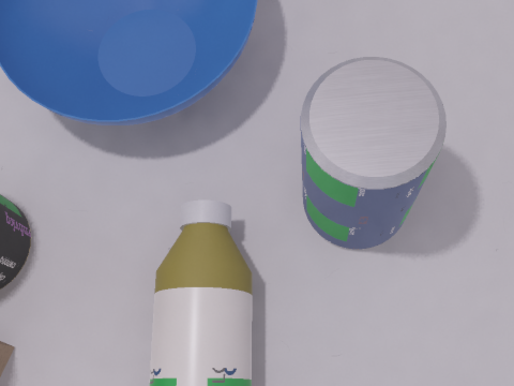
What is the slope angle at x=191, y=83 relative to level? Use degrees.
42°

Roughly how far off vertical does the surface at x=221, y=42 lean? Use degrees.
45°

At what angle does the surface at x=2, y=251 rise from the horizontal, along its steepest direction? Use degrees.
90°

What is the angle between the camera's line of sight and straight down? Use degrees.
19°

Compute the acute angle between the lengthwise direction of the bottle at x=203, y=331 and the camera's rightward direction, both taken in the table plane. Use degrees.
90°

